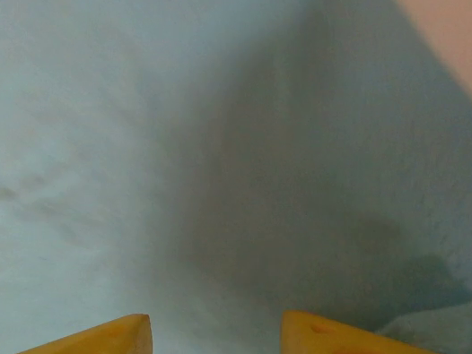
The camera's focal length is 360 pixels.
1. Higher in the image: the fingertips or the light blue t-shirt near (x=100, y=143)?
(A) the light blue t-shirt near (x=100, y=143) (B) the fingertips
(A) the light blue t-shirt near (x=100, y=143)
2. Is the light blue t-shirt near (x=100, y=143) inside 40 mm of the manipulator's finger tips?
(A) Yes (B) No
(B) No
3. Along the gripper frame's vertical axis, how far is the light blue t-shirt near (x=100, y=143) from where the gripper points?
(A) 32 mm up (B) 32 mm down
(A) 32 mm up
